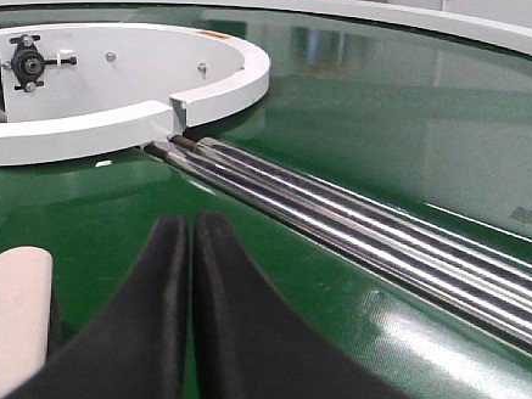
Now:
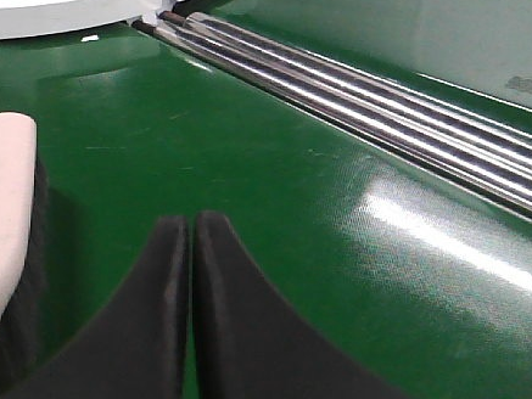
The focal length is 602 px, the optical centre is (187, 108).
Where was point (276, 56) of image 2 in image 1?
[284, 183]
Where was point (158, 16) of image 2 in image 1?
[170, 140]
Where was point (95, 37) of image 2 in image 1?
[109, 161]
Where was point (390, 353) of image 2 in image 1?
out of view
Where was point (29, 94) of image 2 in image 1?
[44, 220]
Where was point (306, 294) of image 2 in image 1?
out of view
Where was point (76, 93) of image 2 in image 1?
[89, 220]
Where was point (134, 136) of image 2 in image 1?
hidden
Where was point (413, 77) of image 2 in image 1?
[420, 206]
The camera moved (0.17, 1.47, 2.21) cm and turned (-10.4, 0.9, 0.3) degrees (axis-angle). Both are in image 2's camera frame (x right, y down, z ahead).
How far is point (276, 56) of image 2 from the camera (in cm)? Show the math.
In image 1: (284, 183)
Lens distortion: small
Corrected for the turn = (284, 183) rotated by (10.4, -0.9, -0.3) degrees = (274, 73)
Parallax in y = 73 - 56 = 17 px
Pixels from centre = 73 - 108 = -35 px
Depth = (focal length * move down - pixels from centre * move ahead) / parallax = (602 * 1.47 - (-35) * 2.21) / 17 = (884.94 - (-77.35)) / 17 = 962.29 / 17 = 56.6 cm
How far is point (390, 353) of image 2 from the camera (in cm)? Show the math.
In image 1: out of view, so can't triangulate
Estimated depth: about 27.9 cm
